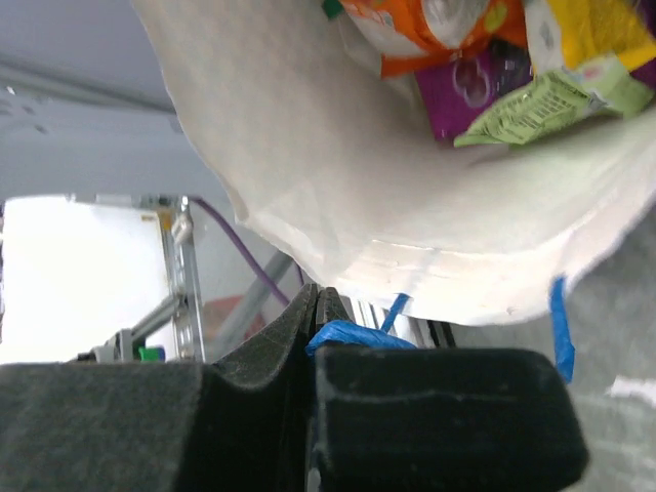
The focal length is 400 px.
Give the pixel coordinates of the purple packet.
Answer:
(472, 91)

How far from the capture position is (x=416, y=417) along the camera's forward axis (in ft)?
0.10

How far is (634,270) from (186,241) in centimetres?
71.6

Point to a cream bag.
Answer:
(337,185)

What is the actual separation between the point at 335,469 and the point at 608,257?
319 millimetres

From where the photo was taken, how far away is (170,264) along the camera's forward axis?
829mm

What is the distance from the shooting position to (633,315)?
270mm

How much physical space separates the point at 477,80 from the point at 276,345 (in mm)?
237

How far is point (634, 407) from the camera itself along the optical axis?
26.6 centimetres

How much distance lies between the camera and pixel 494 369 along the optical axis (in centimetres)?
3.3

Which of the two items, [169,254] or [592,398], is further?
[169,254]

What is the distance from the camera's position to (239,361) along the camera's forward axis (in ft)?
0.25

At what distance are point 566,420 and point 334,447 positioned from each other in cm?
1.8

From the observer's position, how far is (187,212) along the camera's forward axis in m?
0.80

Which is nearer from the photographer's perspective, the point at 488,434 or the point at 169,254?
the point at 488,434

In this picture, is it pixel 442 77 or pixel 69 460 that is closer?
pixel 69 460

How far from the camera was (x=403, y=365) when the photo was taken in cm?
3.4

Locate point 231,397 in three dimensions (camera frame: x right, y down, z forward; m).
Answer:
(-0.010, 0.014, 0.038)

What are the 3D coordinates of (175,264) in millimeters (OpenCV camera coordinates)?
(-323, 44, 810)

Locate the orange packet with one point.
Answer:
(410, 30)
